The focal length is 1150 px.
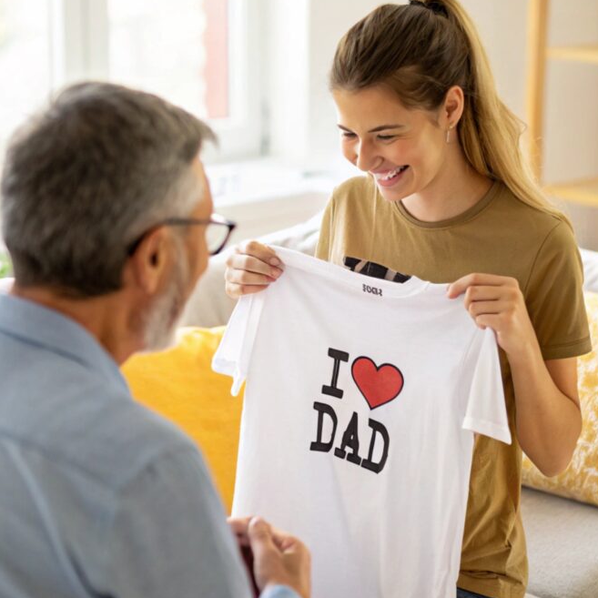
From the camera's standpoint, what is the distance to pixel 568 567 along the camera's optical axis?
209 centimetres

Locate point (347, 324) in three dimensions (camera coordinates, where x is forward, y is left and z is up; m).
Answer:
(1.70, -0.07, -0.04)

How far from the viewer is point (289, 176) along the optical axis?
3.71m

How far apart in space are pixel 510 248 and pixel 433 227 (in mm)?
126

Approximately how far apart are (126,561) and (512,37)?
347cm

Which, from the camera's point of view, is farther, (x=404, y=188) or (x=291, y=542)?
(x=404, y=188)

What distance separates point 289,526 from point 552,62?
3.00 meters

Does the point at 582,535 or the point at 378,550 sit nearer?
the point at 378,550

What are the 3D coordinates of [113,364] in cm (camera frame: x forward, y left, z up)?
(102, 17, -6)

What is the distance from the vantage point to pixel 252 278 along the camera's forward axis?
1.74m

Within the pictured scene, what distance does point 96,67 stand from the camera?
10.9 ft

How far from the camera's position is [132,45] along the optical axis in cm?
348

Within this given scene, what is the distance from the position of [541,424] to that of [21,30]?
222 cm

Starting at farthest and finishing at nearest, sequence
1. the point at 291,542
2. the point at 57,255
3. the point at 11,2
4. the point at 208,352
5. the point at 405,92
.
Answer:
the point at 11,2 → the point at 208,352 → the point at 405,92 → the point at 291,542 → the point at 57,255

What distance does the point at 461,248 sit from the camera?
166 cm

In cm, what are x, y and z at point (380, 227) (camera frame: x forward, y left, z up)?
(177, -13, 11)

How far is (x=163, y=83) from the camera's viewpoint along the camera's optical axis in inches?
142

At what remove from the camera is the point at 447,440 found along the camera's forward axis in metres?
1.57

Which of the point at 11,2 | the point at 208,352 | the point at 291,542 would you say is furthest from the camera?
the point at 11,2

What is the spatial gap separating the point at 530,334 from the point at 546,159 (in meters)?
2.98

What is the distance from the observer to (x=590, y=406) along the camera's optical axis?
2.31 metres

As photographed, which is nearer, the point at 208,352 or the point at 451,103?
the point at 451,103

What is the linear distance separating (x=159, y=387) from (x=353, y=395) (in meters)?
0.57
